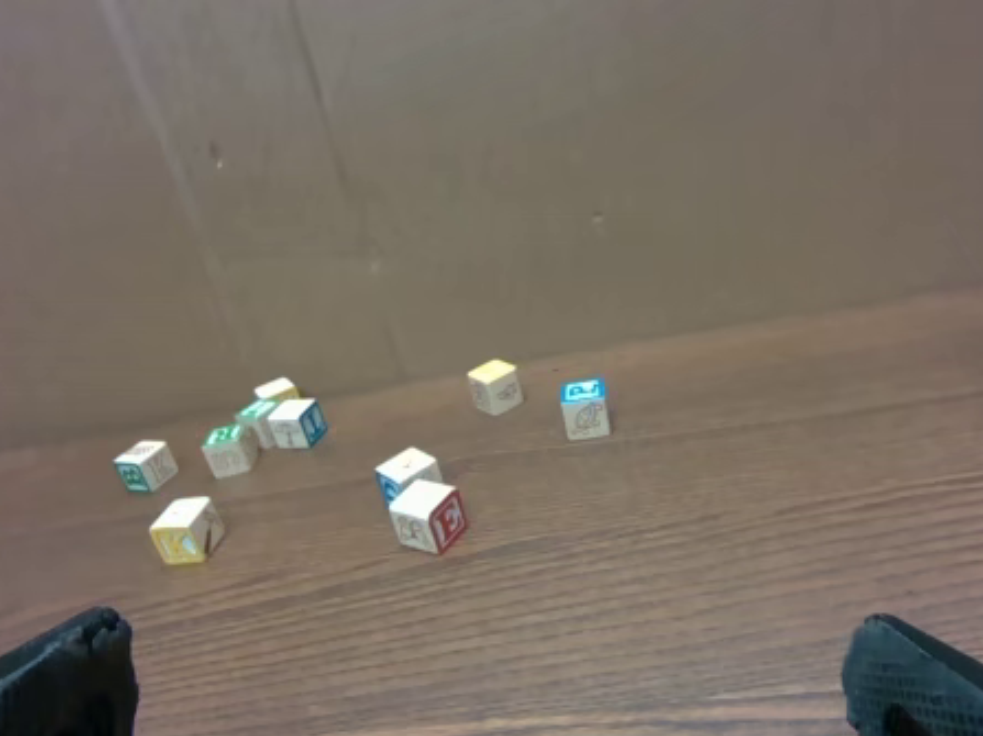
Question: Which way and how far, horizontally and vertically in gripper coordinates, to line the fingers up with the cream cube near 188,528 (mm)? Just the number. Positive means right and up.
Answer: -205, -195

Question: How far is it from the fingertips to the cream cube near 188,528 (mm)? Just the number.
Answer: 414

